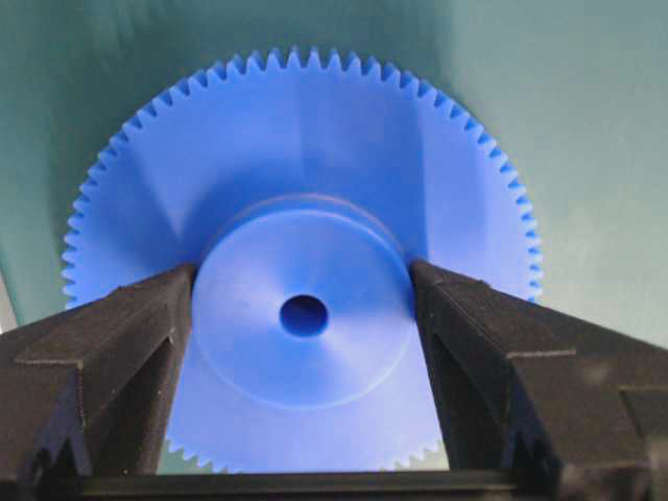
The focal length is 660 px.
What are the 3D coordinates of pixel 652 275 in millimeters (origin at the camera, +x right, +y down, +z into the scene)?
(98, 9, 196)

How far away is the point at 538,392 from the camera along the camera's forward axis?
0.296 feet

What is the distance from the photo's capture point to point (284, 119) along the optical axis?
16.3 cm

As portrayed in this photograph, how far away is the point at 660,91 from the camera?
17.5 cm

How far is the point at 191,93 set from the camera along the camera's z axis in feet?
0.53

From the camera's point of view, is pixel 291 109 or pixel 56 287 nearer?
pixel 291 109

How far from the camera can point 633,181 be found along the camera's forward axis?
0.607ft

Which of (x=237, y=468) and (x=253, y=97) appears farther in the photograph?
(x=237, y=468)

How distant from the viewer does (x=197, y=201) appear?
0.17m

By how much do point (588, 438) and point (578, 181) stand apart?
0.12 meters

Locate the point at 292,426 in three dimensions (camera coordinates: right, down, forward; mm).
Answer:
(-8, 52, 192)

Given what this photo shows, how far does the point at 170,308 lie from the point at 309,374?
0.05 meters

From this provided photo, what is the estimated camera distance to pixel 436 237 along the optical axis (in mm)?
175

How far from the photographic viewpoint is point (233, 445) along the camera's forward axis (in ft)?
0.64

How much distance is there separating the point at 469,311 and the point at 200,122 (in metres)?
0.08

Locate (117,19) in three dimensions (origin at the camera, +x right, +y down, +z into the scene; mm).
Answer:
(-51, -57, 166)

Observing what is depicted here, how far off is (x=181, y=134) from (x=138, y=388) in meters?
0.06

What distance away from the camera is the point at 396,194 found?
0.17 metres

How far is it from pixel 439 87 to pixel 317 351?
0.249 ft

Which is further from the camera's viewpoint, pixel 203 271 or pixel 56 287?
pixel 56 287

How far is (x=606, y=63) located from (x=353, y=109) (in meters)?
0.07
